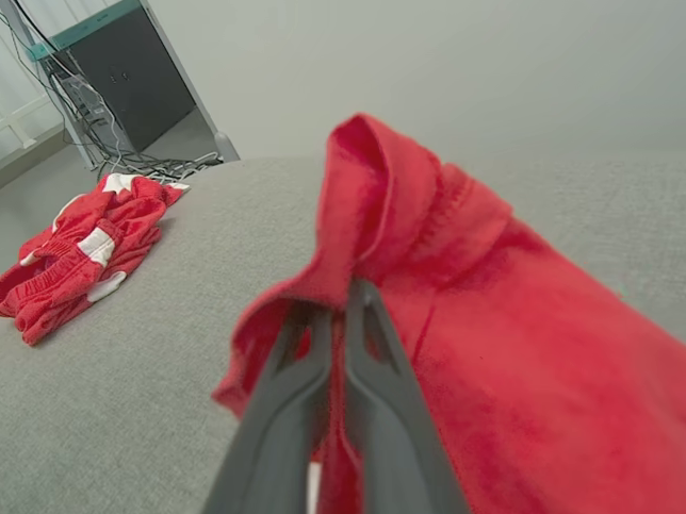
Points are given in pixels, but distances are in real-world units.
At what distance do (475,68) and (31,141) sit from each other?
2.74 meters

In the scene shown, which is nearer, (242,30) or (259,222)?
(259,222)

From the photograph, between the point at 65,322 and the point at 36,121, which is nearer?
the point at 65,322

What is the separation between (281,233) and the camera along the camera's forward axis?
0.38 meters

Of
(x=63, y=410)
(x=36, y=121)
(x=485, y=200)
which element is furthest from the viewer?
(x=36, y=121)

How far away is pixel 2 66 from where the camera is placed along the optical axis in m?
2.54

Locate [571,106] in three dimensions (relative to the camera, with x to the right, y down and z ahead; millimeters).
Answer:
(265, -175, 601)

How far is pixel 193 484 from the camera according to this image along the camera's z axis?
0.22m

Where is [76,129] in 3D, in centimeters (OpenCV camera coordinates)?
(-104.6, -50.2, 201.7)

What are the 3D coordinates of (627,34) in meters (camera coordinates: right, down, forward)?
(0.286, -0.225, 0.518)

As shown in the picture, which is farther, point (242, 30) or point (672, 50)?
point (242, 30)

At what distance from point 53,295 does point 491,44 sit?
1.750 feet

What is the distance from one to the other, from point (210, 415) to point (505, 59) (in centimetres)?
54.5

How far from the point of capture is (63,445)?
28.0 centimetres

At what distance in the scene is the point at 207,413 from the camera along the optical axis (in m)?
0.25

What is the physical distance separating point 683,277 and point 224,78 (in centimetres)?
89.6

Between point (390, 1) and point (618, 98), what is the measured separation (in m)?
0.30

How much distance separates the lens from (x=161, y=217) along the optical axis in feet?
1.54

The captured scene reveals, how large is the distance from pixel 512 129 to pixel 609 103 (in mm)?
122

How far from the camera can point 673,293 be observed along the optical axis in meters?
0.21

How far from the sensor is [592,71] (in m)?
0.56

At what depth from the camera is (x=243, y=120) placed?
1007mm

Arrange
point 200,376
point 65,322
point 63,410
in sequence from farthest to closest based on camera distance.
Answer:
point 65,322 > point 63,410 > point 200,376
